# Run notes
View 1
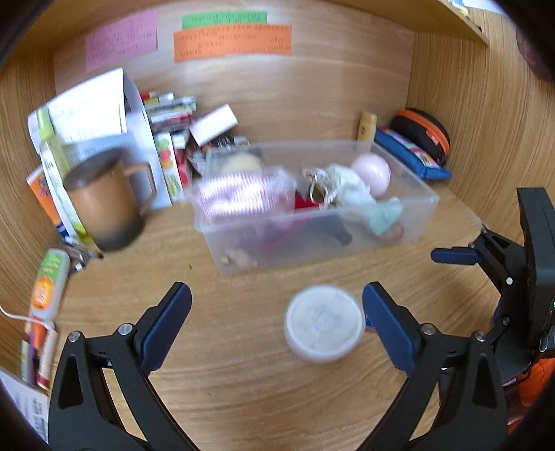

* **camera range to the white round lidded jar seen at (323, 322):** 14.8 cm
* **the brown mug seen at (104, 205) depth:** 18.3 cm
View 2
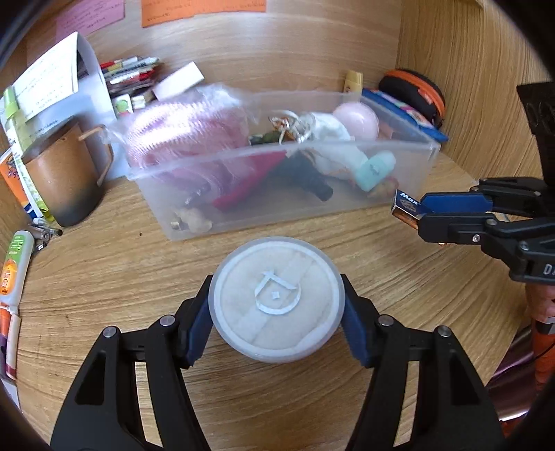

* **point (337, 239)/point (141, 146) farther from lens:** point (337, 239)
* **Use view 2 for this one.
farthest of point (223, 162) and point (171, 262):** point (171, 262)
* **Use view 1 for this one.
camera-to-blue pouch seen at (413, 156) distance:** 32.8 cm
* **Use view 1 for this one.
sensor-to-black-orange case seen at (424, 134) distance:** 32.8 cm
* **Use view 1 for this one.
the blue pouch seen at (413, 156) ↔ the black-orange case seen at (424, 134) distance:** 7.1 cm
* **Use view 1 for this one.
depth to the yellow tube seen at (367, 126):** 39.3 cm
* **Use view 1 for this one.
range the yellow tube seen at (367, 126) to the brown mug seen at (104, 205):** 48.0 cm
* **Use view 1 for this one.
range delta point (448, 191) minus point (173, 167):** 8.2 cm
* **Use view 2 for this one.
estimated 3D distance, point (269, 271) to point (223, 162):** 6.8 cm
